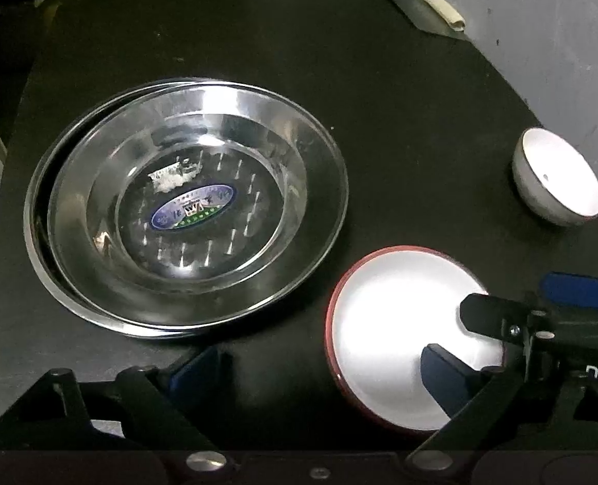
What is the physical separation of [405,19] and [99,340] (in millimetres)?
433

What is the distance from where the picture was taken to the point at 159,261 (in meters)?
0.18

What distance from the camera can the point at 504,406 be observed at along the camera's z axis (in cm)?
7.3

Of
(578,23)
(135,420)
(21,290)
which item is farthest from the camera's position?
(578,23)

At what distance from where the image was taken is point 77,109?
0.791ft

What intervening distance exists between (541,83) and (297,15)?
0.856 feet

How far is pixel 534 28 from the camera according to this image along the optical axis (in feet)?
0.98

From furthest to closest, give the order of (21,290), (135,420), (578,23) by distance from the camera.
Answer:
(578,23) → (21,290) → (135,420)

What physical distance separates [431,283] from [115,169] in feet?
0.59

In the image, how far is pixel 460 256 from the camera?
0.742 feet

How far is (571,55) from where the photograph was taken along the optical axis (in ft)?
0.88

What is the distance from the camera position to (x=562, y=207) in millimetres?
219

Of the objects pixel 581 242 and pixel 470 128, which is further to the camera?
pixel 470 128

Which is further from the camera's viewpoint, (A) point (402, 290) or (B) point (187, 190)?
(B) point (187, 190)

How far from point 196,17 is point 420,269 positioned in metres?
0.32

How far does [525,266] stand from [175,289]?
220 millimetres

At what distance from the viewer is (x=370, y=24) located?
0.36 metres

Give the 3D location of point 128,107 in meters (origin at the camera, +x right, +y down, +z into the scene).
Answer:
(-0.103, -0.081, 0.205)

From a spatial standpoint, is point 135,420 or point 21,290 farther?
point 21,290

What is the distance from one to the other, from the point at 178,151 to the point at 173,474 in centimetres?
19.3

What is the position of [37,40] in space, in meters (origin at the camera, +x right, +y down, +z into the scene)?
(-1.084, -0.836, 1.150)

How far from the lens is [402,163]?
257 mm

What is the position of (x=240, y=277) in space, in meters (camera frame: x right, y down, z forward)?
(-0.027, 0.016, 0.176)
